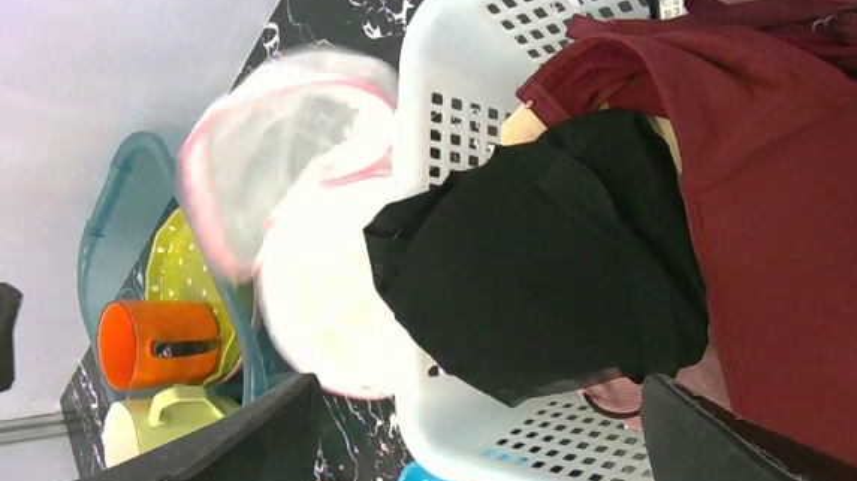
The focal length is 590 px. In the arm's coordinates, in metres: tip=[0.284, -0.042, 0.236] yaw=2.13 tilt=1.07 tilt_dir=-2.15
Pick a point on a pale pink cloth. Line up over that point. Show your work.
Pale pink cloth: at (616, 396)
Where the gripper would land: (671, 362)
Offset right in the picture: about -0.029 m
Offset up in the picture: about -0.017 m
Picture right, in the arm's axes = (cos(yaw), sin(yaw)) = (cos(2.13), sin(2.13)) = (-0.531, 0.848)
Picture up, in the arm's axes = (-sin(yaw), cos(yaw)) = (-0.848, -0.531)
Move = offset right * picture right + offset up * picture up = -0.029 * (-0.531, 0.848) + (-0.017) * (-0.848, -0.531) = (0.030, -0.016) m
New position = tip + move = (0.284, -0.042) + (0.030, -0.016) = (0.314, -0.058) m
Distance to move = sqrt(0.030^2 + (-0.016)^2) = 0.034 m
Lined up to begin with (within 0.02 m)? 0.034 >= 0.02, so no
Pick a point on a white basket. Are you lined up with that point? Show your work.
White basket: at (489, 24)
Where the gripper would land: (671, 362)
Offset right in the picture: about -0.090 m
Offset up in the picture: about 0.180 m
Picture right, in the arm's axes = (cos(yaw), sin(yaw)) = (cos(2.13), sin(2.13)) = (-0.531, 0.848)
Picture up, in the arm's axes = (-sin(yaw), cos(yaw)) = (-0.848, -0.531)
Move = offset right * picture right + offset up * picture up = -0.090 * (-0.531, 0.848) + 0.180 * (-0.848, -0.531) = (-0.105, -0.172) m
New position = tip + move = (0.284, -0.042) + (-0.105, -0.172) = (0.179, -0.214) m
Distance to move = sqrt((-0.105)^2 + (-0.172)^2) = 0.202 m
Lined up (within 0.02 m)? 0.202 >= 0.02, so no
